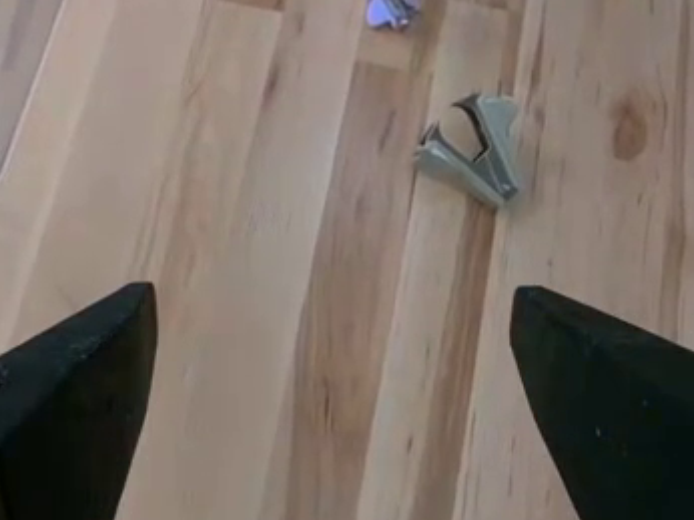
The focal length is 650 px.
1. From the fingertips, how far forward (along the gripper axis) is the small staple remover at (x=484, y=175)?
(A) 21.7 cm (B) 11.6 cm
(A)
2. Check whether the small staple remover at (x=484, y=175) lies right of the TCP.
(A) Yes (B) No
(A)
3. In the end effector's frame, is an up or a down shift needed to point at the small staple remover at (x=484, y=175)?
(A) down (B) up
(A)
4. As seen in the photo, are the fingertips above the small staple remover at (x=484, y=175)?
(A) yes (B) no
(B)
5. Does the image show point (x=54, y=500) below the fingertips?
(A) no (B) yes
(B)
